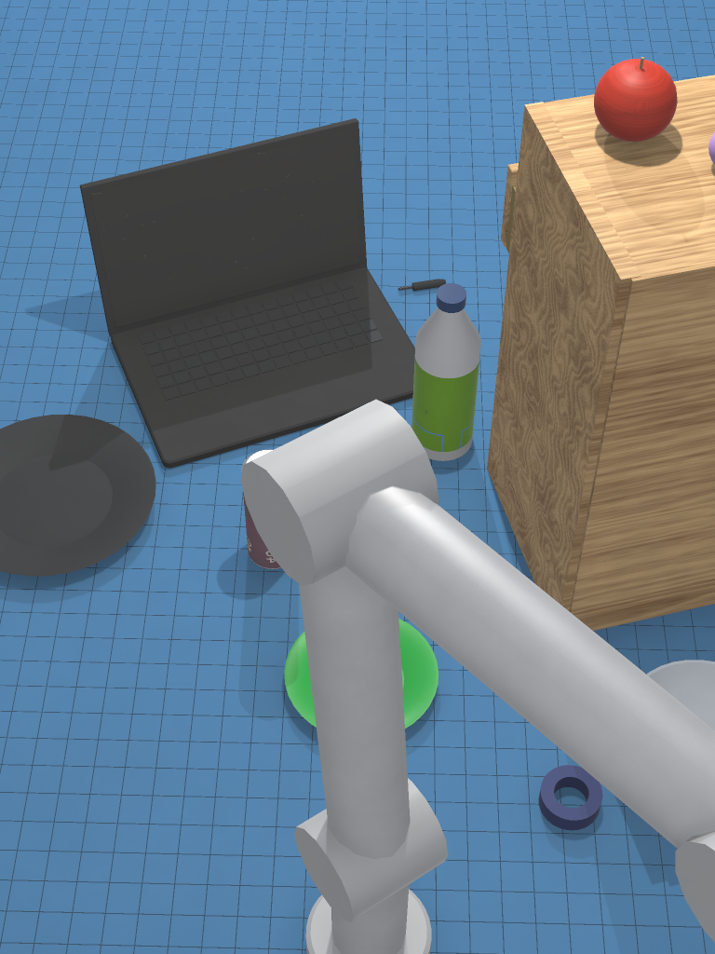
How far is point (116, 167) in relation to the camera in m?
2.03

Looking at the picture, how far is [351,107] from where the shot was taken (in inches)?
83.34

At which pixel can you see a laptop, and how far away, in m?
(246, 293), 1.849 m

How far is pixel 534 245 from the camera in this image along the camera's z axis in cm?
138.3

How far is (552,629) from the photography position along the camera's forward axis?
0.86 metres

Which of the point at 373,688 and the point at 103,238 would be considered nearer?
the point at 373,688

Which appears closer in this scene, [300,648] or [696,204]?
[696,204]

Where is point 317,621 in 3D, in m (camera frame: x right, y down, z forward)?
(-0.025, 0.091, 0.976)

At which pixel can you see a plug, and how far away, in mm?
[424, 284], 1876 mm

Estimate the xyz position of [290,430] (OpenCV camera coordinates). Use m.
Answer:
(-0.075, -0.051, 1.725)

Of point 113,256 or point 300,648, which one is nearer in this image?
point 300,648

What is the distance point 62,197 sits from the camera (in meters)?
1.99

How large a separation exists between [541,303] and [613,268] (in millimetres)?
197

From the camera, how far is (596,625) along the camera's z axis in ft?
5.10

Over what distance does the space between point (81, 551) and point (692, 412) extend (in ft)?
2.12

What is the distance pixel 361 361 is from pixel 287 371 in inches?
3.41

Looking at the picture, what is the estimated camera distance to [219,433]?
171.4 cm

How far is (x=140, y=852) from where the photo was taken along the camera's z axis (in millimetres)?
1402

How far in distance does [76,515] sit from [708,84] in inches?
30.37
